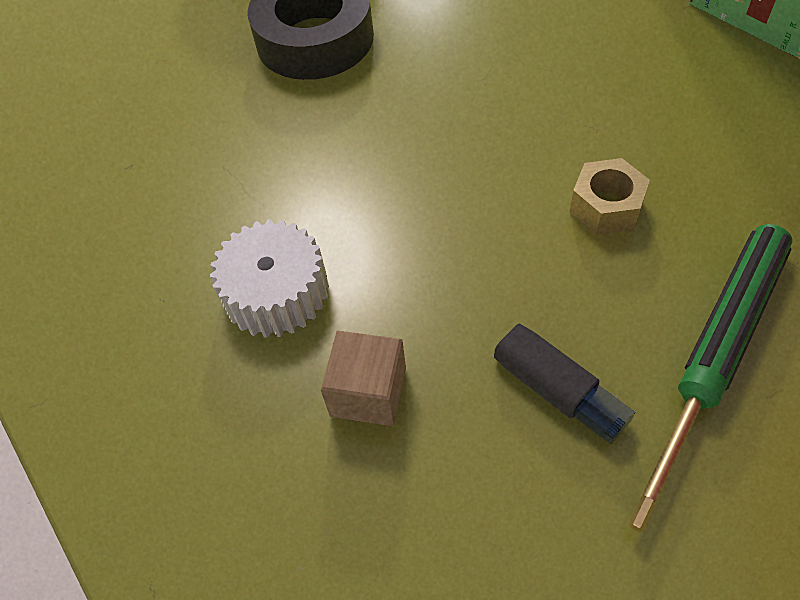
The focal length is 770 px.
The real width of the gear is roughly 0.039 m.
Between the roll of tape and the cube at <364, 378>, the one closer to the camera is the cube.
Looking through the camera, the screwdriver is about 0.254 m away.
